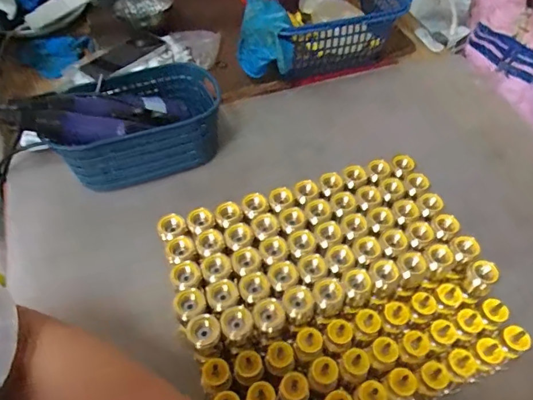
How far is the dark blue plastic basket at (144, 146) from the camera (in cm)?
63.8
